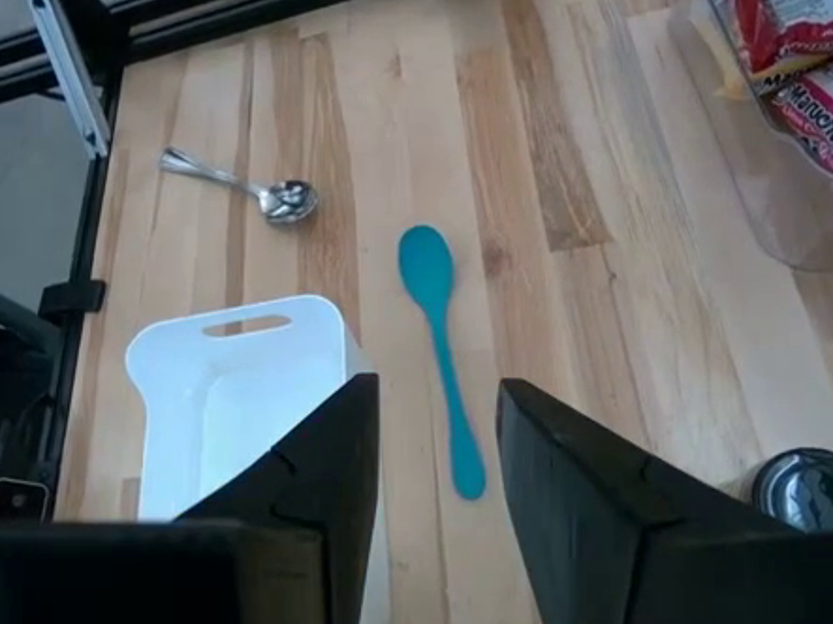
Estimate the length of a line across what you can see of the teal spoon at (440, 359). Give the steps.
True span ≈ 17.7 cm
Endpoints: (419, 225), (462, 496)
Apparent span = √((462 - 419)² + (496 - 225)²) = 274 px
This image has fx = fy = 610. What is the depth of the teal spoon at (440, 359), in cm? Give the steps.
Distance from the camera = focal length × true span / apparent span = 610 × 17.7 / 274 = 39.4 cm
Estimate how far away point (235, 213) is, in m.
0.490
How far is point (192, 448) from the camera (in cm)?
40.5
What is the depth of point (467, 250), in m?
0.419
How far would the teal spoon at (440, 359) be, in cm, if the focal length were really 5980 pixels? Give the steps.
Distance from the camera = focal length × true span / apparent span = 5980 × 17.7 / 274 = 386.3 cm
